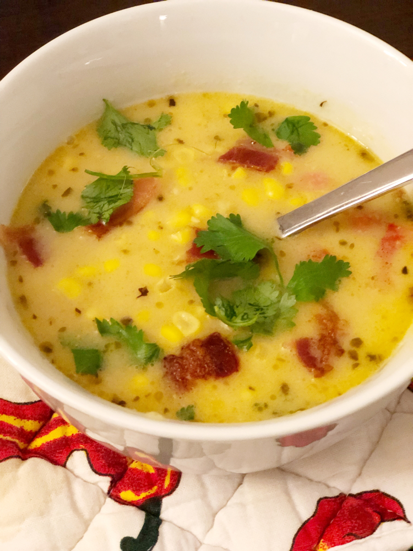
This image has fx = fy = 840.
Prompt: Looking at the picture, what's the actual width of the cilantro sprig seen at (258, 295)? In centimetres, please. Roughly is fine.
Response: Around 4 cm

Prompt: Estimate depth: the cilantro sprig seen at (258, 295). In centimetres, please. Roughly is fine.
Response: Around 28 cm

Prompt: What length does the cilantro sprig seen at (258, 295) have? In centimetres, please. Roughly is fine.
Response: Around 5 cm

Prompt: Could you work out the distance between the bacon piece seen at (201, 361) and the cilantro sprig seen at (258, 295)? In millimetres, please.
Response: Around 29 mm

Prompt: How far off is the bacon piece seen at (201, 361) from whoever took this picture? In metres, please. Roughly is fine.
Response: Around 0.27 m

